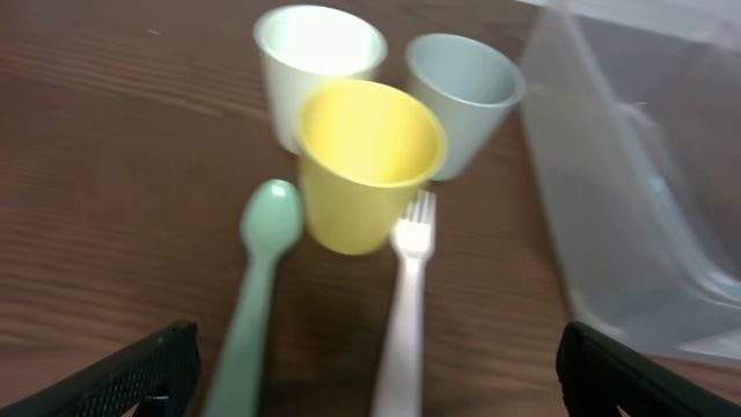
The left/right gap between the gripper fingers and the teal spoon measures 6 centimeters to the left.
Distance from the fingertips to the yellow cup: 16 centimeters.
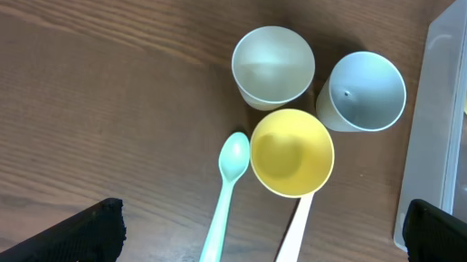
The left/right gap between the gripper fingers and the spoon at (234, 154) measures 3 centimeters to the left.
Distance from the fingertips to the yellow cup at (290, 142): 24 centimeters.
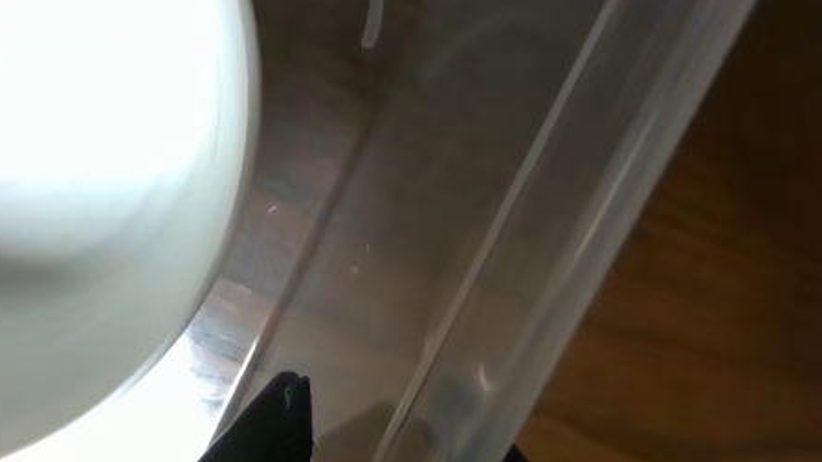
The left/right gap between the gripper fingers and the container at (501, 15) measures 3 centimeters to the right.
